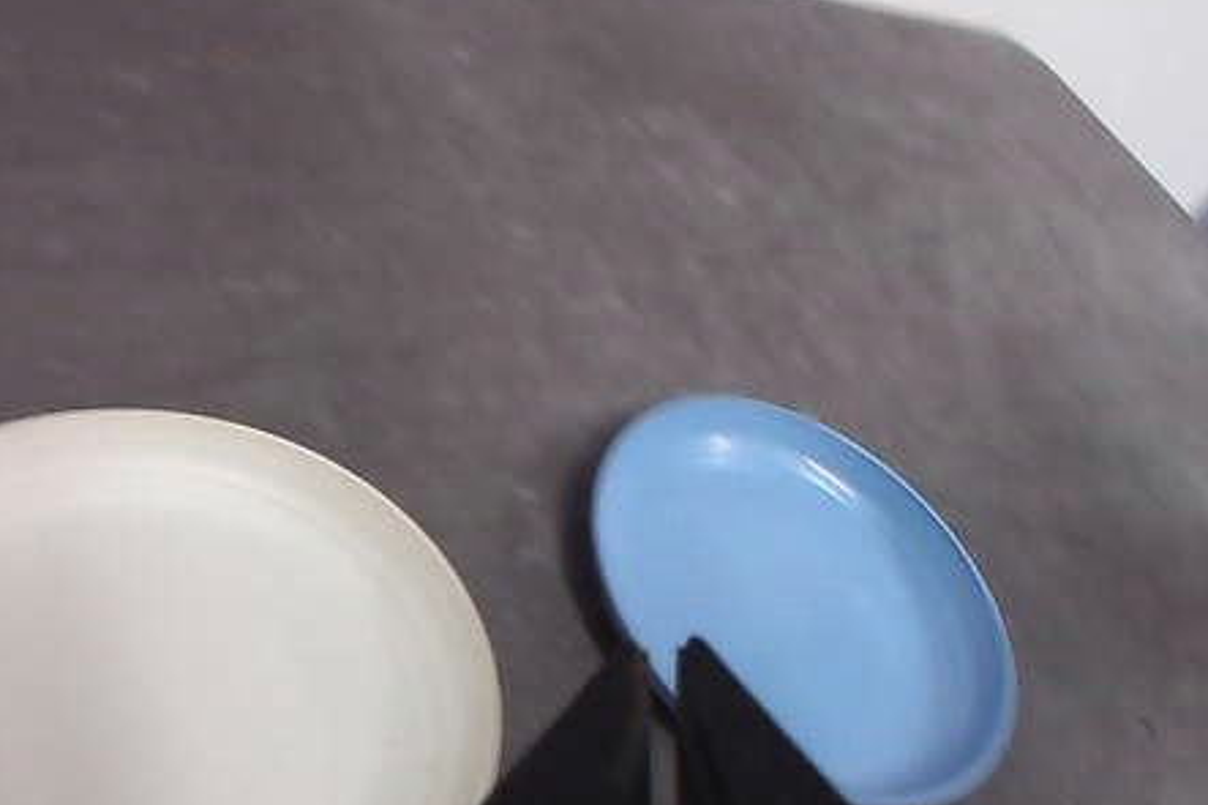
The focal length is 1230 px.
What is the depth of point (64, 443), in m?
0.404
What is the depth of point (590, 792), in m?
0.091
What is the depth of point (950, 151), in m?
0.969
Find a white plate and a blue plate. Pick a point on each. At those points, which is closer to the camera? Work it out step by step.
White plate: at (137, 691), depth ≈ 38.2 cm
Blue plate: at (762, 536), depth ≈ 55.2 cm
Depths: 38.2 < 55.2
Answer: white plate
